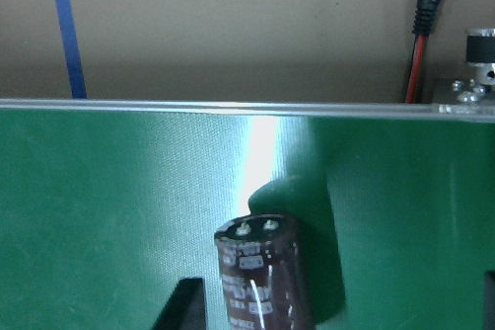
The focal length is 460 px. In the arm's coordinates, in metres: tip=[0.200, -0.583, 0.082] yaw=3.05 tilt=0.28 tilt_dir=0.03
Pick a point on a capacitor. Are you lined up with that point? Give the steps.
Capacitor: pixel (270, 319)
Spot straight below the gripper: (349, 265)
Offset right in the image ≈ -0.024 m
Offset up in the image ≈ -0.013 m
Image right, in the arm's axes = (cos(yaw), sin(yaw)) = (cos(3.05), sin(3.05)) = (-0.996, 0.091)
Image up, in the arm's axes = (-sin(yaw), cos(yaw)) = (-0.091, -0.996)
Move = offset right * image right + offset up * image up = -0.024 * (-0.996, 0.091) + (-0.013) * (-0.091, -0.996) = (0.025, 0.011) m
Target = tip + move = (0.200, -0.583) + (0.025, 0.011) = (0.225, -0.572) m
Distance to move = sqrt(0.025^2 + 0.011^2) = 0.027 m
Lined up (within 0.02 m)? 0.027 >= 0.02, so no
